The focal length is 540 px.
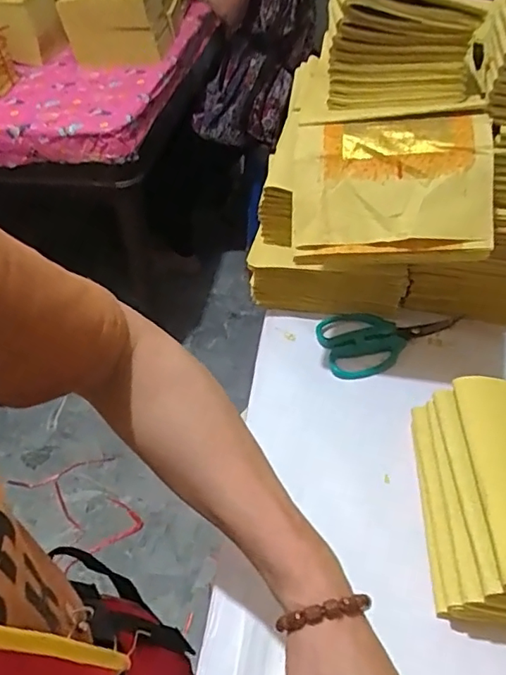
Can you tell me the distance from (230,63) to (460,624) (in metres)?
1.55

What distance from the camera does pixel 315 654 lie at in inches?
10.68

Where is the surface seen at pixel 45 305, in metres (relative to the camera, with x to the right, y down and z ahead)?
(-0.101, -0.016, 0.262)

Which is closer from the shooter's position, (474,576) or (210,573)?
(474,576)

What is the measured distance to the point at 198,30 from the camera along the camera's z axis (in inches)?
69.97

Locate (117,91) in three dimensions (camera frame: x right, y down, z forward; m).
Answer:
(-0.339, -0.614, 1.333)

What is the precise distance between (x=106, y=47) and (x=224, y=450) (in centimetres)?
158.0

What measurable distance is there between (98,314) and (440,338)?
0.40 meters

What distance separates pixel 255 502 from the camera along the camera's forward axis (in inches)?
12.04

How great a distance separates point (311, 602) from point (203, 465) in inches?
3.55

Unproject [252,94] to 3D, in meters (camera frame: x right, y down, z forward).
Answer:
(-0.001, -0.728, 1.607)

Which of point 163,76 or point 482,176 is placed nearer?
point 482,176

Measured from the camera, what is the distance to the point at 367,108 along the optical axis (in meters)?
0.49

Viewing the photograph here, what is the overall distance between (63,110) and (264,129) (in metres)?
0.59

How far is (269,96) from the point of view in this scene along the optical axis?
1.51 metres

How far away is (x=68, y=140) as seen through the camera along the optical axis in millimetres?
1212

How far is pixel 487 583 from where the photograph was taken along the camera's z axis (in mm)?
348

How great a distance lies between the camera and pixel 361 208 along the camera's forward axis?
1.490ft

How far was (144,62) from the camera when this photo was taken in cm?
146.6

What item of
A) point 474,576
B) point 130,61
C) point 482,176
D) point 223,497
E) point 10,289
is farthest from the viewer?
point 130,61

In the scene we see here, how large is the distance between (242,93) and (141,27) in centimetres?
34.7

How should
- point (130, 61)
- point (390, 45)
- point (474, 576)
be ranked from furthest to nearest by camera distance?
point (130, 61) > point (390, 45) > point (474, 576)

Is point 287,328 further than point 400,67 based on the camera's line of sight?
Yes
